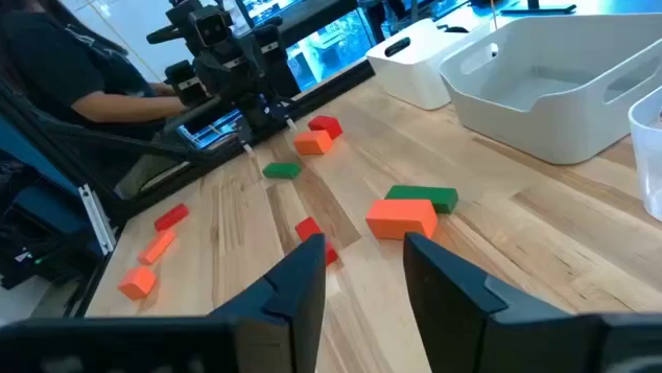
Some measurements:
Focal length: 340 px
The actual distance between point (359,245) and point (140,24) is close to 350.2 cm.
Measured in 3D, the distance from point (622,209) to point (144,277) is 54.2 cm.
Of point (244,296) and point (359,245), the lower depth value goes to point (244,296).
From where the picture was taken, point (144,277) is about 47.0 cm away.
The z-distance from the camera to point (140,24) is 301.0 cm.
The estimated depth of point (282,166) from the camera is 57.4 cm.
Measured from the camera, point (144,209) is 75.1 cm away.
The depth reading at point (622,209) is 26.0 cm.
